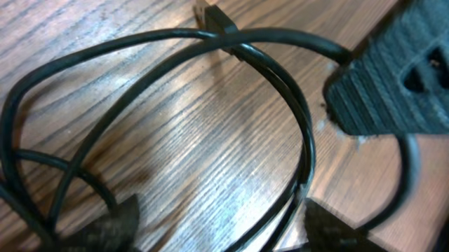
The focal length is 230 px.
> From the tips of the fingers, how far forward along the approach axis is the USB plug near (x=213, y=17) in inches? Digits only.
2.7
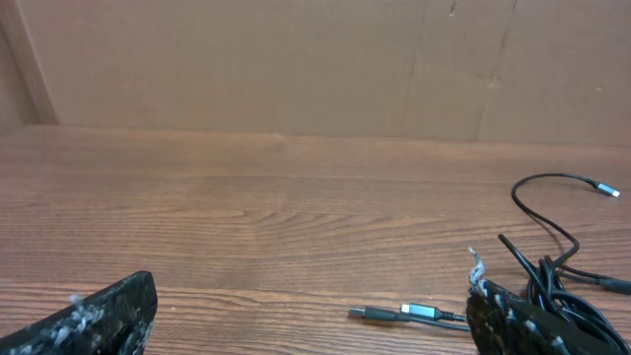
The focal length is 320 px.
> From the tips of the fingers, how far forward along the approach axis is the knot near (x=552, y=286) in inches? Digits only.
4.9
